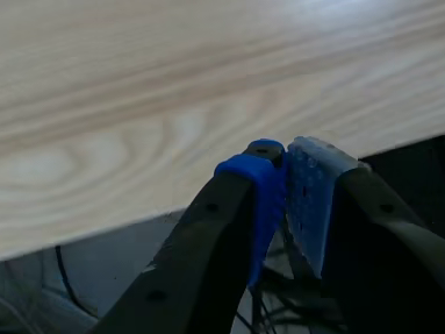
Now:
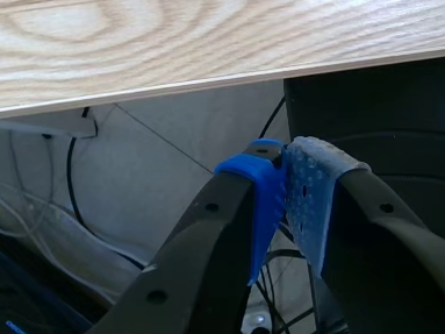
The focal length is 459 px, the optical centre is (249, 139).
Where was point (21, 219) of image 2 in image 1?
[14, 309]
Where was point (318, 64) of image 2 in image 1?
hidden
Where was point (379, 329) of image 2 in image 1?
on the gripper
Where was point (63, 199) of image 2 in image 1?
[55, 282]
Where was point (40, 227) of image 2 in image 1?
[34, 315]
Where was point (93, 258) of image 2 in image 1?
out of view
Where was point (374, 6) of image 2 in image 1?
[327, 114]
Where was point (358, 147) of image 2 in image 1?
hidden
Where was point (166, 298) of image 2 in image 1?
on the gripper
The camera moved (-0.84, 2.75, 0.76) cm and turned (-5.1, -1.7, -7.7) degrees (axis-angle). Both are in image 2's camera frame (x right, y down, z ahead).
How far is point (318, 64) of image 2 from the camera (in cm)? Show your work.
Match in image 1: hidden, so can't triangulate
Depth by eye ≈ 16.4 cm
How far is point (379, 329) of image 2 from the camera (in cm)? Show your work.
Match in image 1: it moves with the camera, so can't triangulate
Depth by eye ≈ 8.5 cm
